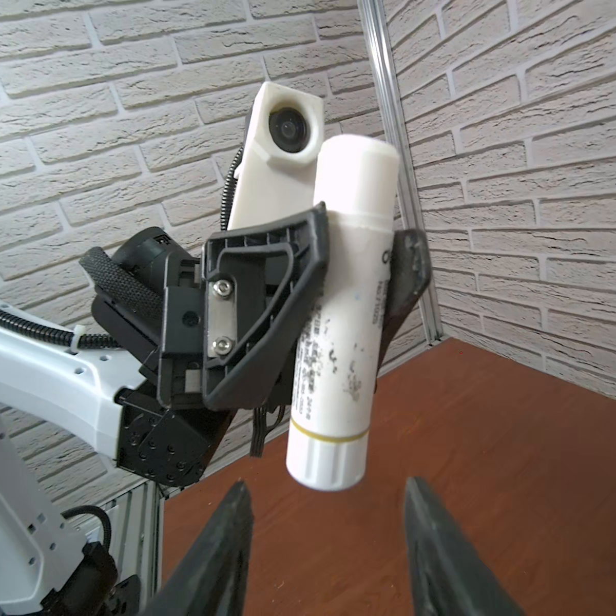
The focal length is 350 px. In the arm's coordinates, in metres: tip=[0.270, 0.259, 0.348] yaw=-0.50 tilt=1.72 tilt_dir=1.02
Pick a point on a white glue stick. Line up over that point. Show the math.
White glue stick: at (338, 342)
Where the gripper would land: (322, 498)
Offset right in the picture ~ 0.016 m
Offset up in the picture ~ 0.010 m
Picture right, in the arm's axes = (cos(yaw), sin(yaw)) = (cos(-0.50), sin(-0.50)) = (0.878, -0.479)
Picture up, in the arm's axes = (-sin(yaw), cos(yaw)) = (0.479, 0.878)
Move = offset right * picture right + offset up * picture up = 0.016 * (0.878, -0.479) + 0.010 * (0.479, 0.878) = (0.019, 0.001) m
New position = tip + move = (0.270, 0.259) + (0.019, 0.001) = (0.289, 0.260) m
Length of the move = sqrt(0.019**2 + 0.001**2) = 0.019 m
Already lined up (within 0.02 m)? 0.019 < 0.02, so yes
